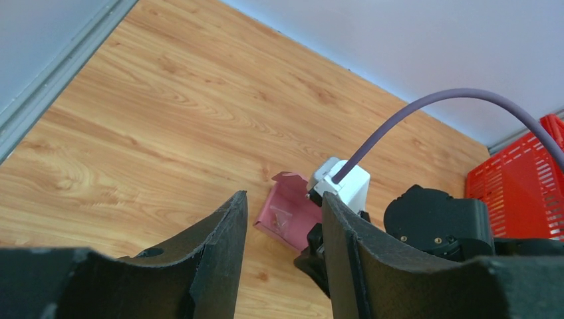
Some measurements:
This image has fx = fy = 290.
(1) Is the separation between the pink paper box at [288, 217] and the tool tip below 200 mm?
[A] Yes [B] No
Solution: B
